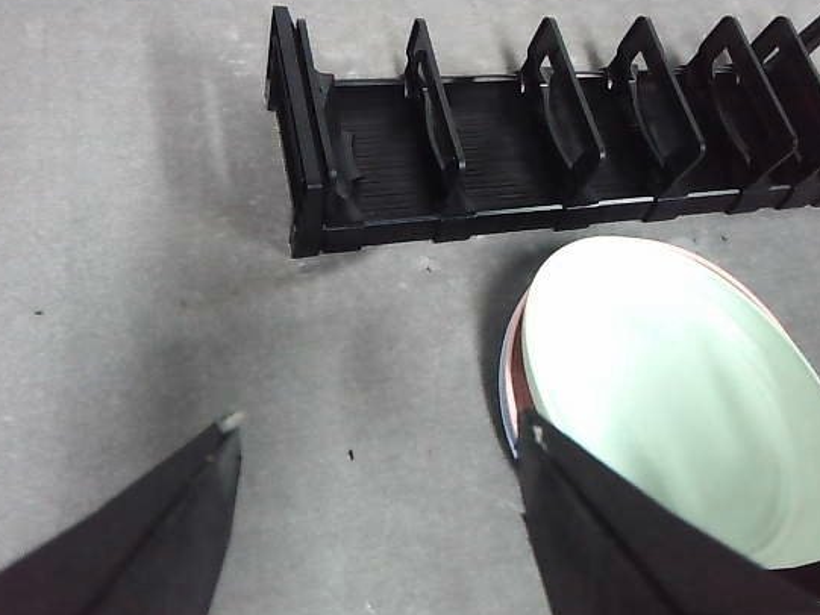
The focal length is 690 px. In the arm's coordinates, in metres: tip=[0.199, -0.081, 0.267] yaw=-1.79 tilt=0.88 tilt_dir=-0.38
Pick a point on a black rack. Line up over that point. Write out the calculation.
Black rack: at (564, 146)
Spot straight below the gripper: (288, 575)
Offset right in the image ≈ 0.155 m
Offset up in the image ≈ 0.246 m
Image right, in the arm's axes = (cos(yaw), sin(yaw)) = (cos(-1.79), sin(-1.79)) = (-0.217, -0.976)
Image up, in the arm's axes = (-sin(yaw), cos(yaw)) = (0.976, -0.217)
Move = offset right * image right + offset up * image up = 0.155 * (-0.217, -0.976) + 0.246 * (0.976, -0.217) = (0.206, -0.205) m
Target = tip + move = (0.199, -0.081) + (0.206, -0.205) = (0.405, -0.286) m
Distance to move = sqrt(0.206^2 + (-0.205)^2) = 0.291 m
Lined up already (within 0.02 m)? 0.291 >= 0.02, so no
